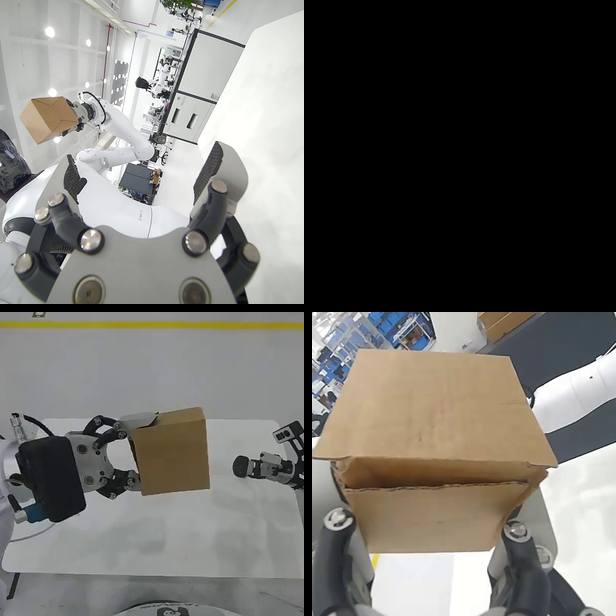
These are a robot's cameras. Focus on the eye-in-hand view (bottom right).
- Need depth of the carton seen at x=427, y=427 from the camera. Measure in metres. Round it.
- approx. 0.09 m
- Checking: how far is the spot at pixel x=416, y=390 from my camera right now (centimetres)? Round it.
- approx. 10 cm
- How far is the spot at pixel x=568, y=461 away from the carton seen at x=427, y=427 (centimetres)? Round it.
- approx. 76 cm
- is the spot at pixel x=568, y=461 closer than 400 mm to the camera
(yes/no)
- no
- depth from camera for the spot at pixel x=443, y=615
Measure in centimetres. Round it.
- approx. 145 cm
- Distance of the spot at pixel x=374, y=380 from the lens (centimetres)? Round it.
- approx. 10 cm
